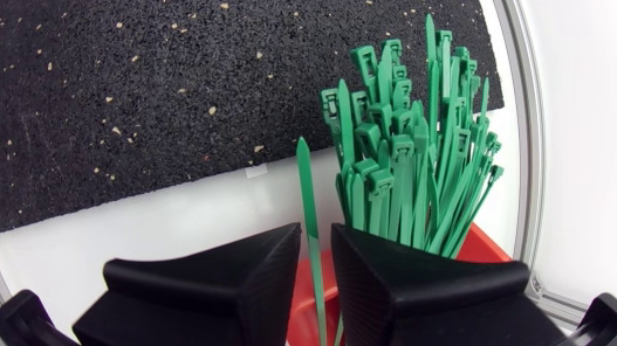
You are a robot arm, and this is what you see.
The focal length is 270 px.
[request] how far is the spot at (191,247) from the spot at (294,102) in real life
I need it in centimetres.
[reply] 12.3 cm
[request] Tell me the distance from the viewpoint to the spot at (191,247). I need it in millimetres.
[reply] 169 mm
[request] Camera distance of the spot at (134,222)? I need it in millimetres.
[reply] 151 mm
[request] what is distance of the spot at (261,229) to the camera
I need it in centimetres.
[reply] 18.6 cm
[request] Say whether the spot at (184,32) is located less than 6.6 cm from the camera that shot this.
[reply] Nope
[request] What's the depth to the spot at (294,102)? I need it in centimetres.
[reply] 17.1 cm
